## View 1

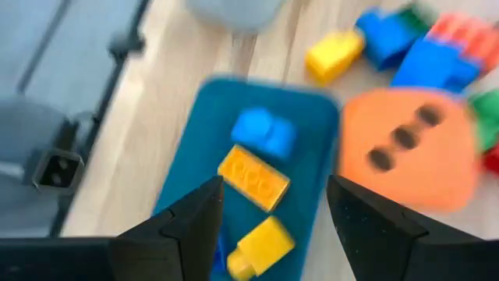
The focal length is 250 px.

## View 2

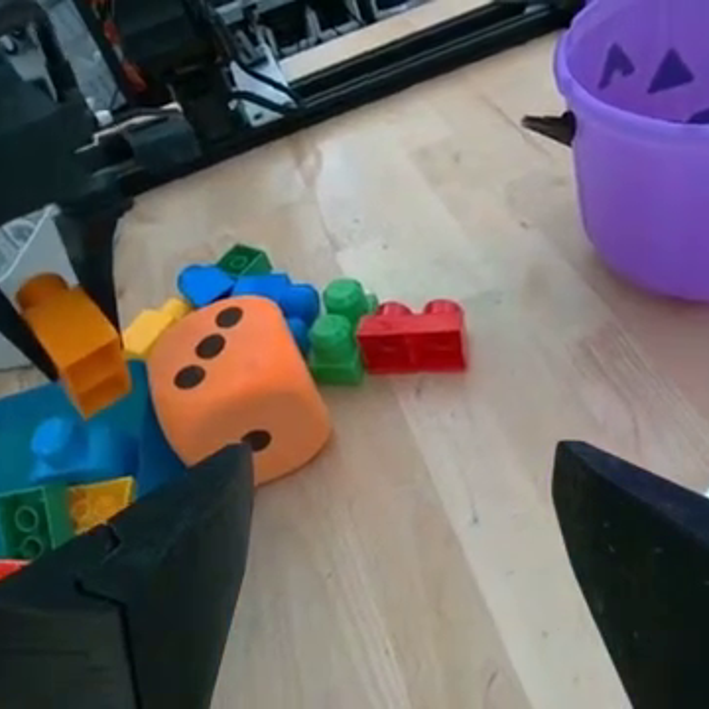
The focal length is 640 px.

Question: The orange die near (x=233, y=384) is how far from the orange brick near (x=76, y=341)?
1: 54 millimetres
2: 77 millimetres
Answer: 2: 77 millimetres

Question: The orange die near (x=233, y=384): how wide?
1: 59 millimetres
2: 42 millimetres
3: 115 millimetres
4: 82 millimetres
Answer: 4: 82 millimetres

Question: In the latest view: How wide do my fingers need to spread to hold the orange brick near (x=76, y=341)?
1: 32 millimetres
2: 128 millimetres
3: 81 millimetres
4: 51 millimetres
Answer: 1: 32 millimetres

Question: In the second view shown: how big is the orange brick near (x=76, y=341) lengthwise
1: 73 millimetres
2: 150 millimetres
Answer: 1: 73 millimetres

